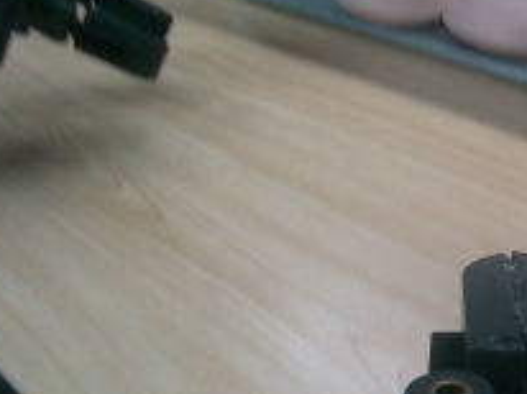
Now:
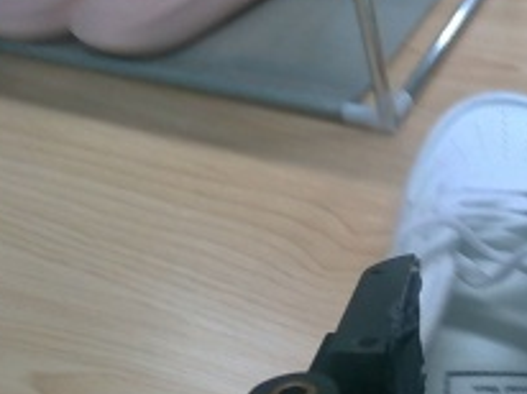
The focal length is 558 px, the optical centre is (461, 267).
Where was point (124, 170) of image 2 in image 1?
[525, 184]
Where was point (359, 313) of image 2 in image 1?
on the gripper
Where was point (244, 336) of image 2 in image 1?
out of view
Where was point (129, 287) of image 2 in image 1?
out of view
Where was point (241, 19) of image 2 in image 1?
out of view
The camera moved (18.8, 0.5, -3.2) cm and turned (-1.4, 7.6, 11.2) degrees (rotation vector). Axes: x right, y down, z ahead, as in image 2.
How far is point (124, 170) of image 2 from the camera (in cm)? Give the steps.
Match in image 1: (525, 184)
Lens distortion: small
Corrected for the turn = (525, 184) rotated by (1.4, -7.6, -11.2) degrees = (433, 167)
Parallax in x = 433 - 124 = 309 px
Pixels from centre = 433 - 461 = -28 px
Depth = (focal length × move right - pixels from centre × move ahead) / parallax = (558 × 18.8 - (-28) × (-3.2)) / 309 = (10490.4 - 89.6) / 309 = 10400.8 / 309 = 33.7 cm
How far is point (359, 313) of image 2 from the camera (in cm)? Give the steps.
Match in image 1: it moves with the camera, so can't triangulate
Estimated depth ≈ 8.6 cm
